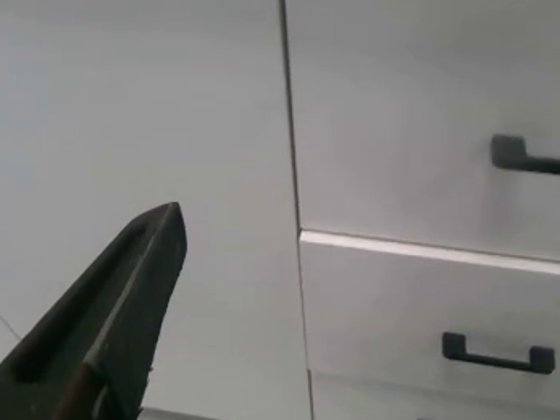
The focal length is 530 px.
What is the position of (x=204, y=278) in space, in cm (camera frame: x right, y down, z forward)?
(-6.9, 6.4, 49.6)

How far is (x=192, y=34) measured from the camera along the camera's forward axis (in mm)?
317

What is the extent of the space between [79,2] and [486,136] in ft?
0.825

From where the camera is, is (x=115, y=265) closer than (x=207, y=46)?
Yes

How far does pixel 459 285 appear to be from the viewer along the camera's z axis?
0.417 m

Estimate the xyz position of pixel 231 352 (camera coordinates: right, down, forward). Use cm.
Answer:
(-5.3, 16.0, 59.1)

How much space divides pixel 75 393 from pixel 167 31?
0.275m

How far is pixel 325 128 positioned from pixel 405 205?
85mm

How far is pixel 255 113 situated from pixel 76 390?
0.282m

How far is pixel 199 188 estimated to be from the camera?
0.411 meters

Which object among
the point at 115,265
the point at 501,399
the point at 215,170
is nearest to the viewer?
the point at 115,265

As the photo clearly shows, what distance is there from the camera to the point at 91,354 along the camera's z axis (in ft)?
0.284

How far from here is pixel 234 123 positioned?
35.7cm

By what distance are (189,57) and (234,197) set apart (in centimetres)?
11.6

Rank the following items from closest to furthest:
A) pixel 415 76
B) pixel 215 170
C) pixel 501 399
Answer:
pixel 415 76
pixel 215 170
pixel 501 399

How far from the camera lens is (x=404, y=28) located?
0.285 meters

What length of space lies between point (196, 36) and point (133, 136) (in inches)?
3.98

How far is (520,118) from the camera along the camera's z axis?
1.002 ft

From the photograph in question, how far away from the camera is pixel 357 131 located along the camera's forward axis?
0.341 metres

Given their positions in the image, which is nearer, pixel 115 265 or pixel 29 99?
pixel 115 265

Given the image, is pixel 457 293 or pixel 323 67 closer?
pixel 323 67

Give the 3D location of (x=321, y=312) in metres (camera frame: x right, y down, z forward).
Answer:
(0.040, 0.096, 0.488)

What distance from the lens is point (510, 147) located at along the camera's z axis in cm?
31.0
